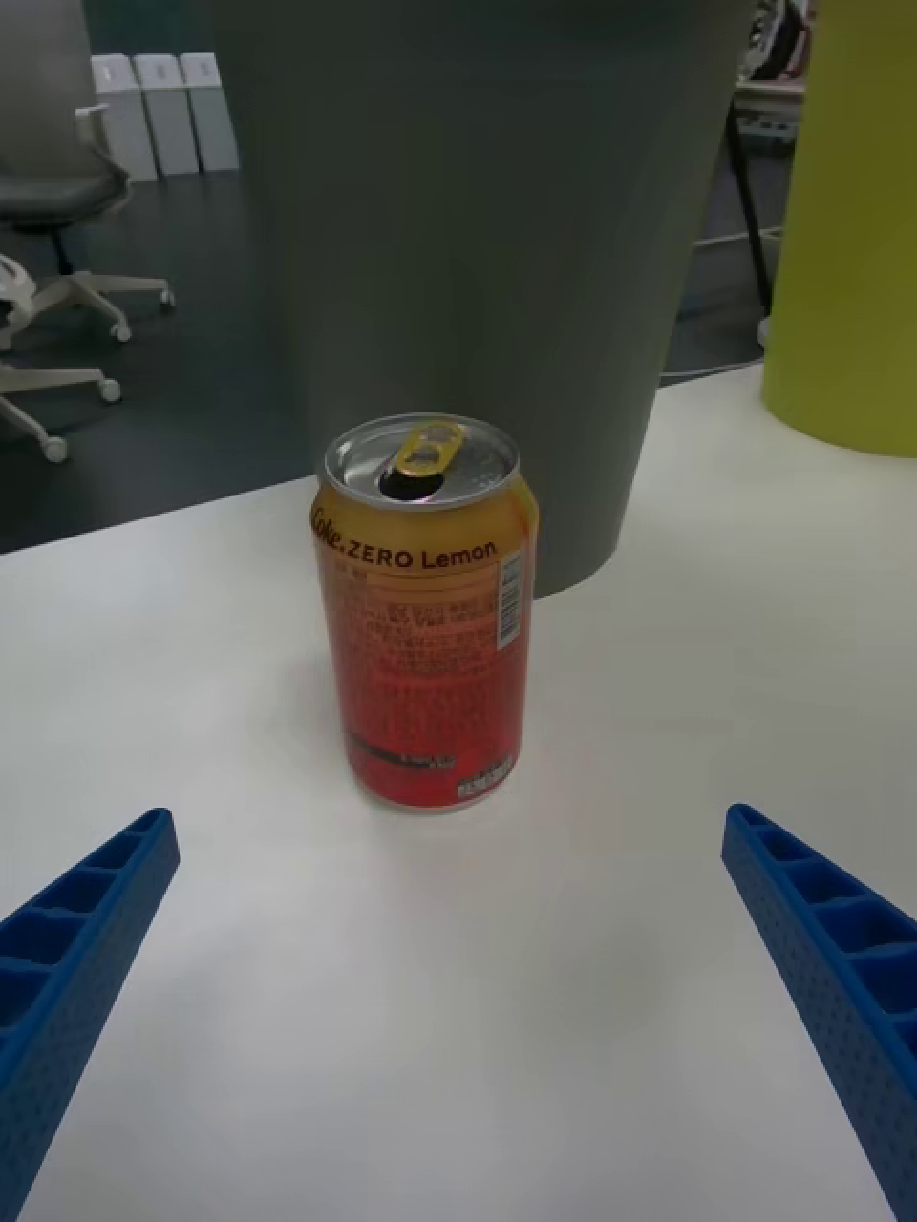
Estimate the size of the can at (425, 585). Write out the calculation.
Real size ≈ 13.0 cm
Edge pixels: (425, 417), (425, 808)
Size in the image = 808 - 417 = 391 px
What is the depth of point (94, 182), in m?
2.496
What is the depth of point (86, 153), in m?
2.514
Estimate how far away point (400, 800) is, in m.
0.259
